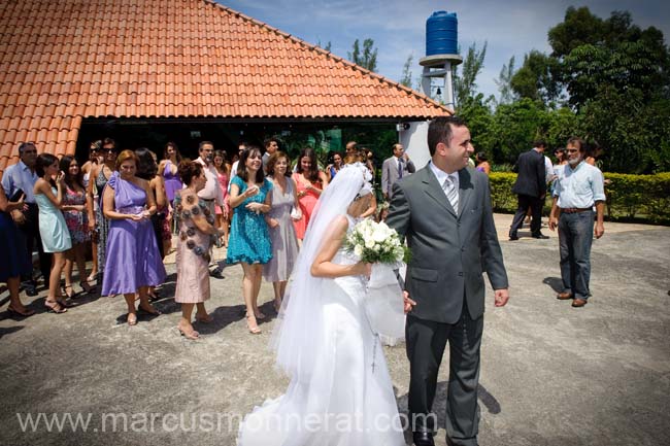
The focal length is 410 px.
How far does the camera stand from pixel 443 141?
3.00 m

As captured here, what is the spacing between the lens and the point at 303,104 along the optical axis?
12.7 metres

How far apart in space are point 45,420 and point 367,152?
739 cm

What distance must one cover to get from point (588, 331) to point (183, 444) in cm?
480

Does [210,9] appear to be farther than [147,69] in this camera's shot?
Yes

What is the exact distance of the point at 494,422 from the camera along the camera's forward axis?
339cm

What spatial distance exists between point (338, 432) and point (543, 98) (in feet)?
163

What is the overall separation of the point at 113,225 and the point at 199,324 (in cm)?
172

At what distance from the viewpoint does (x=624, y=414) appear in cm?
349

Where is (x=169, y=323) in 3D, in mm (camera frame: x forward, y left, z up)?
(5516, 2219, -1355)

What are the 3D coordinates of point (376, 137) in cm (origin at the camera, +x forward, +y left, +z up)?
(1455, -148, 303)

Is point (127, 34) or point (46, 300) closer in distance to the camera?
point (46, 300)

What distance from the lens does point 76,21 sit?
45.5 feet

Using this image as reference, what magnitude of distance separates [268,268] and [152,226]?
1734mm

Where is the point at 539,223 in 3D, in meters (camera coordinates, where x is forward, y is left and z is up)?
(10.38, -5.16, 0.00)

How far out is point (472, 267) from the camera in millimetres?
2984

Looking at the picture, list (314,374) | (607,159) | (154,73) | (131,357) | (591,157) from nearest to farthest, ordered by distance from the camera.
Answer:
1. (314,374)
2. (131,357)
3. (591,157)
4. (154,73)
5. (607,159)

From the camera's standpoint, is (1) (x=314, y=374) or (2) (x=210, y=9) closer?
(1) (x=314, y=374)

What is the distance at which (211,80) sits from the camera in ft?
41.8

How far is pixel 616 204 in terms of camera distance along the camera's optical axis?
13.4 meters

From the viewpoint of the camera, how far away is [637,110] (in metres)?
17.5

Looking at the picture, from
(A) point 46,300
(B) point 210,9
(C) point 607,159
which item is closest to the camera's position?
(A) point 46,300

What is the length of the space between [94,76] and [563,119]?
23110 millimetres
